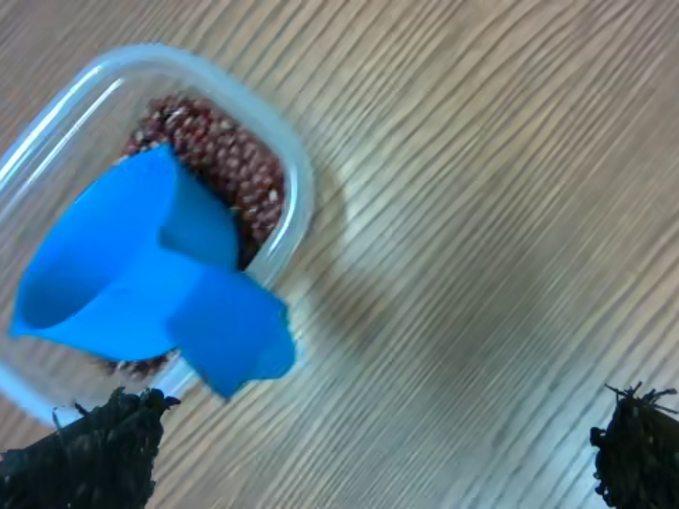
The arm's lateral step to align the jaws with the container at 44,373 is 151 mm left.
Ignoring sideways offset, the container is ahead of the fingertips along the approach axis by 86 mm.
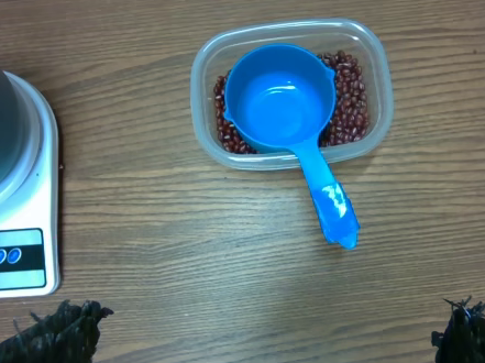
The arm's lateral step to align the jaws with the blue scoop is 5 mm right.
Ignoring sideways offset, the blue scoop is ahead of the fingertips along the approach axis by 266 mm.
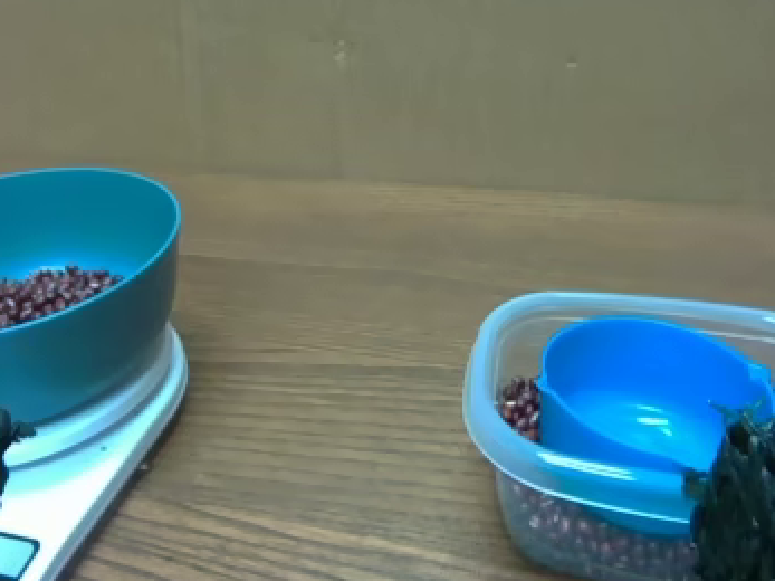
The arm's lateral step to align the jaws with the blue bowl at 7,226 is 206 mm left.
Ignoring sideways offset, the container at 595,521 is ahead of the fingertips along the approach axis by 112 mm.
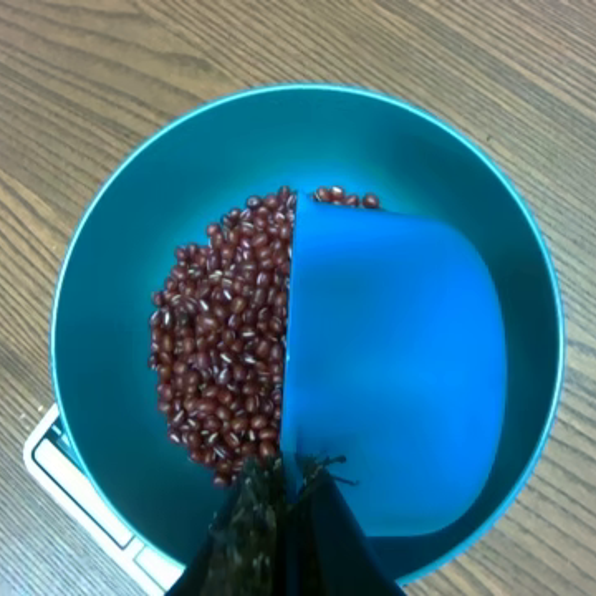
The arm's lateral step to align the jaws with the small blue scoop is 18 mm right.
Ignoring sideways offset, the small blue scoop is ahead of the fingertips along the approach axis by 12 mm.
